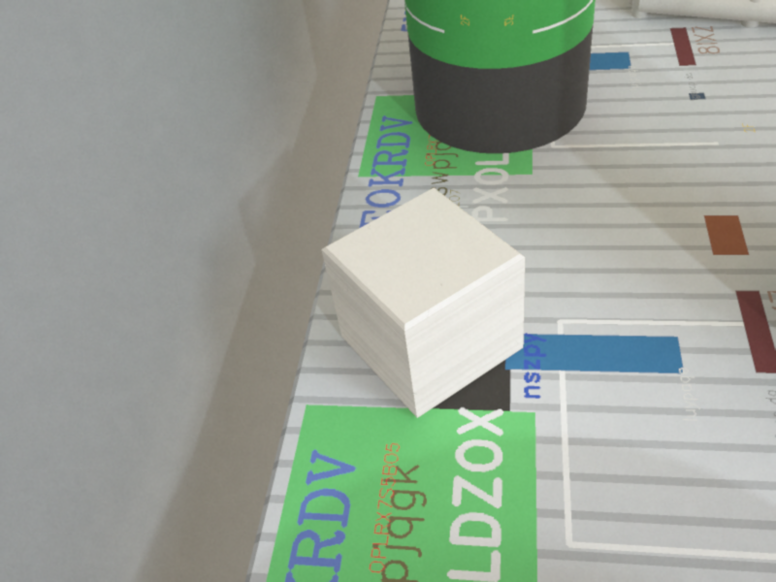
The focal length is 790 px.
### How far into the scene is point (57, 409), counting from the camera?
203 millimetres.

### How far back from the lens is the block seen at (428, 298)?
218 millimetres.

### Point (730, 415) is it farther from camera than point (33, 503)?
Yes.

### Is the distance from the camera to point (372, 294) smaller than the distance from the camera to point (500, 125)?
Yes.

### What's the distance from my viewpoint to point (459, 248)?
231 millimetres.

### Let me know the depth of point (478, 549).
212 millimetres.

